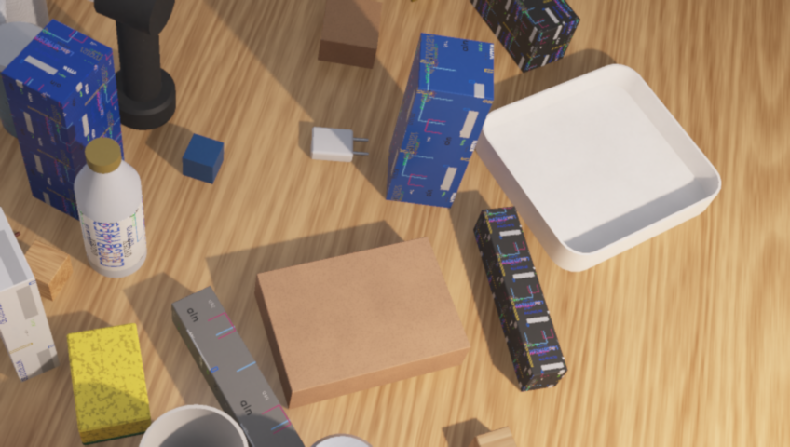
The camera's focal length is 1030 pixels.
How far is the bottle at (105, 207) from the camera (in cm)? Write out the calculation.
Physical span ≈ 5.6 cm
Opposite edges: (79, 211), (141, 203)
Span in the image = √((141 − 79)² + (211 − 203)²) = 63 px
Distance = focal length × physical span ÷ span in the image = 1030 × 5.6 ÷ 63 = 91.6 cm
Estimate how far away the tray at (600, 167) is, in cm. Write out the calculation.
Physical span ≈ 21.3 cm
Opposite edges: (546, 89), (649, 237)
Span in the image = √((649 − 546)² + (237 − 89)²) = 180 px
Distance = focal length × physical span ÷ span in the image = 1030 × 21.3 ÷ 180 = 121.9 cm
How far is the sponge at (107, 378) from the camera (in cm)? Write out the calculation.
Physical span ≈ 10.2 cm
Opposite edges: (99, 329), (117, 438)
Span in the image = √((117 − 99)² + (438 − 329)²) = 110 px
Distance = focal length × physical span ÷ span in the image = 1030 × 10.2 ÷ 110 = 95.5 cm
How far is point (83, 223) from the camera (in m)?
0.967
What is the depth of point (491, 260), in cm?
108.7
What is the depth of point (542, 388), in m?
1.051
